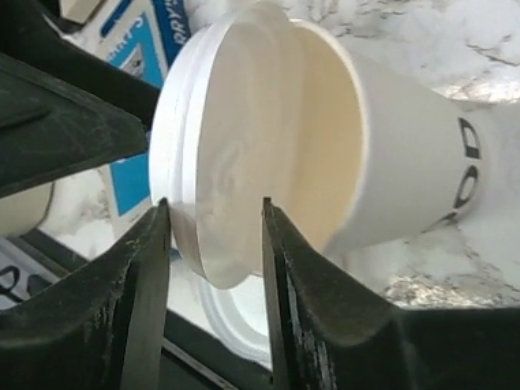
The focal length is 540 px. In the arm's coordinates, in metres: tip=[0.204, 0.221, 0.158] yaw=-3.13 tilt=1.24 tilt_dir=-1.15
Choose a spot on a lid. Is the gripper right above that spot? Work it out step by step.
Lid: at (224, 134)
Spot straight below the gripper: (216, 220)
Gap right in the picture ≈ -0.001 m
Gap up in the picture ≈ 0.025 m
Picture right, in the arm's axes = (cos(yaw), sin(yaw)) = (cos(-3.13), sin(-3.13)) = (-1.000, -0.012)
Picture up, in the arm's axes = (-sin(yaw), cos(yaw)) = (0.012, -1.000)
Move = gap right × picture right + gap up × picture up = -0.001 × (-1.000, -0.012) + 0.025 × (0.012, -1.000) = (0.001, -0.025) m
Target = tip + move = (0.204, 0.221) + (0.001, -0.025) = (0.205, 0.196) m
Length of the move = √(0.001² + (-0.025)²) = 0.025 m
Lined up (within 0.02 m)? 0.025 ≥ 0.02, so no
